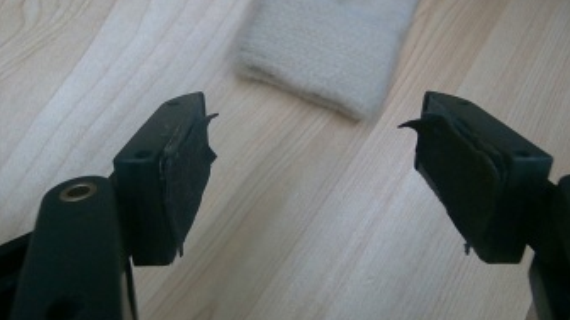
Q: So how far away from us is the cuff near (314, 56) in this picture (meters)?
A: 0.191 meters, roughly.
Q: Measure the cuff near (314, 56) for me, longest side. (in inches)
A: 3.1 inches end to end.
